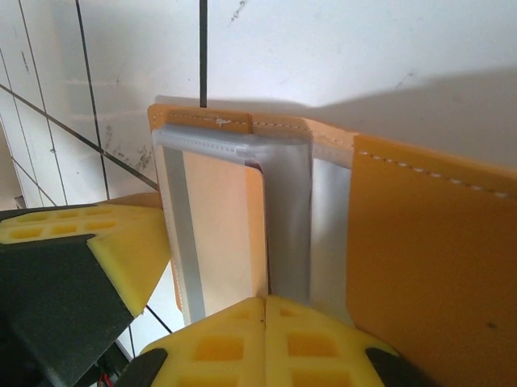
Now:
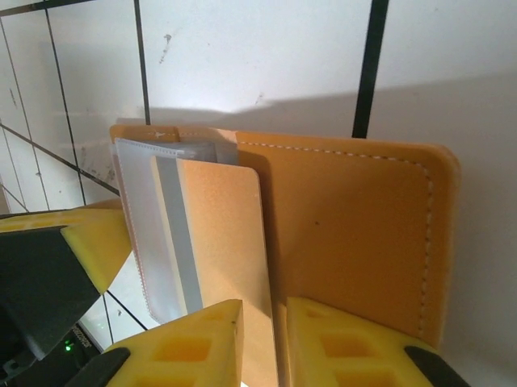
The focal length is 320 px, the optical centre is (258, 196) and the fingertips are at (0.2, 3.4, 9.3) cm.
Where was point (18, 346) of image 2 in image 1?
[36, 374]
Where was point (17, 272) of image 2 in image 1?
[33, 291]
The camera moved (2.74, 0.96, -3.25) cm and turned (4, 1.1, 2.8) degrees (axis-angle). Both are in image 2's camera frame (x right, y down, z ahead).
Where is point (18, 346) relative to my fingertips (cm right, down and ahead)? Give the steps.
Same point in image 1: (36, 374)
Lens distortion: small
Corrected for the turn = (36, 374) rotated by (-4, -1.1, -2.8) degrees = (27, 419)
Disparity in y = 419 - 346 = 73 px
Pixels from centre = 419 - 196 = 223 px
Depth = (focal length * move down - pixels from centre * move ahead) / disparity = (320 * 0.96 - 223 * (-3.25)) / 73 = (307.2 - (-724.75)) / 73 = 1031.95 / 73 = 14.1 cm
Right of the camera ~ -10.7 cm
Down from the camera ~ 6.7 cm
From the fingertips = (right, down, depth) - fingertips = (-10.7, 6.7, 14.1) - (0.2, 3.4, 9.3) = (-10.9, 3.3, 4.8) cm
Between the fingers? no
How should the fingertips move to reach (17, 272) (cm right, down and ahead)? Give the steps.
Same point in image 1: (33, 291)
Lens distortion: small
Corrected for the turn = (33, 291) rotated by (-4, -1.1, -2.8) degrees = (24, 329)
Disparity in y = 329 - 272 = 57 px
Pixels from centre = 329 - 196 = 133 px
Depth = (focal length * move down - pixels from centre * move ahead) / disparity = (320 * 0.96 - 133 * (-3.25)) / 57 = (307.2 - (-432.25)) / 57 = 739.45 / 57 = 13.0 cm
Right of the camera = (x - centre x) * depth / focal length = (17 - 258) * 13.0 / 320 = -9.8 cm
Down from the camera = (y - centre y) * depth / focal length = (272 - 196) * 13.0 / 320 = 3.1 cm
From the fingertips = (right, down, depth) - fingertips = (-9.8, 3.1, 13.0) - (0.2, 3.4, 9.3) = (-10.0, -0.3, 3.7) cm
Between the fingers? no
